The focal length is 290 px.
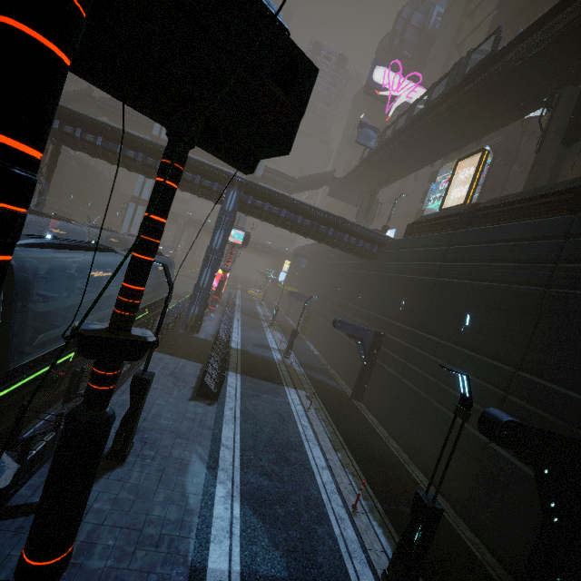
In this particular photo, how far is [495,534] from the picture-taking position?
9750 mm

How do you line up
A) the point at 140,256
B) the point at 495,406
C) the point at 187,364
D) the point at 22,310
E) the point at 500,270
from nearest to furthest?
the point at 140,256, the point at 22,310, the point at 495,406, the point at 500,270, the point at 187,364

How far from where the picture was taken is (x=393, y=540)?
8.70 metres

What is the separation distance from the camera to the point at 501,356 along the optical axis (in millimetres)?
11539

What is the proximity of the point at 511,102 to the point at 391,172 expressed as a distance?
16528 millimetres

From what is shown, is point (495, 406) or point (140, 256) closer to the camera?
point (140, 256)

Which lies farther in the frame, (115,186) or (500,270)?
(115,186)

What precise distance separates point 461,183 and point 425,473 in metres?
32.2

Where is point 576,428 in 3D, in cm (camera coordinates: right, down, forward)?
(849, 408, 861)

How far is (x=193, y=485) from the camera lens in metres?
8.20

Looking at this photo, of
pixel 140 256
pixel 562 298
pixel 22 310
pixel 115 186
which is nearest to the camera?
pixel 140 256

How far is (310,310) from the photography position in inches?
1457

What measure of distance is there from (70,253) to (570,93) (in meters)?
33.4

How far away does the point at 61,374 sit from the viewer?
9.87 m

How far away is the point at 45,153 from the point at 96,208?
130 ft

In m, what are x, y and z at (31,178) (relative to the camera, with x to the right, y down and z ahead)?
(-1.22, -0.53, 1.37)

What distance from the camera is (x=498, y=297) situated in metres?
12.3

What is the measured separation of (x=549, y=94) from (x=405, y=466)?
20.9m

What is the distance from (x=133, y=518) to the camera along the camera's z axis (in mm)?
6691

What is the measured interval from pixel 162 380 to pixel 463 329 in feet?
46.9

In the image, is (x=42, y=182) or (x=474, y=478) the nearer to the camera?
(x=474, y=478)

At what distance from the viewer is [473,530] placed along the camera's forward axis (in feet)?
34.2

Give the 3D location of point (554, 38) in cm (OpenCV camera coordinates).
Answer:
(1417, -1354, 1561)
